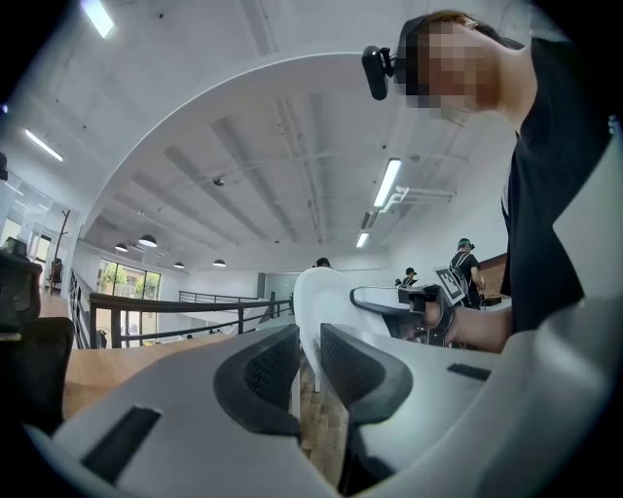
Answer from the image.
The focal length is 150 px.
Estimate depth: the spot at pixel [337, 181]. Roughly is fine. Use a full sentence. The camera is separated from the spot at pixel [337, 181] by 3.1 metres.
From this vantage point, how far off is the spot at pixel [268, 253]? Roughly is fine. Use a full sentence. In this image, the depth of the spot at pixel [268, 253] is roughly 6.5 metres.
which is deeper the spot at pixel [348, 128] or the spot at pixel [183, 205]
Use a full sentence. Comparing how far the spot at pixel [348, 128] and the spot at pixel [183, 205] are from the camera, the farther is the spot at pixel [183, 205].
What distance is the spot at pixel [317, 189] from the camera at? Roughly is fine. Use a full sentence. Relative to the camera, the spot at pixel [317, 189] sits at a depth of 3.2 metres.
Given the spot at pixel [393, 195] and the spot at pixel [198, 306], return the one closer to the camera. Use a full sentence. Between the spot at pixel [393, 195] and the spot at pixel [198, 306], the one more in the foreground is the spot at pixel [198, 306].
what is distance between the spot at pixel [393, 195] and the spot at pixel [337, 181]
Roughly is fine. Use a full sentence. The distance from the spot at pixel [393, 195] to the spot at pixel [337, 181] is 1.3 metres.
Let me check the distance from the spot at pixel [198, 306] to the spot at pixel [317, 189]. Roughly is fine. Use a full sentence. The distance from the spot at pixel [198, 306] to the spot at pixel [317, 189] is 3.0 metres.
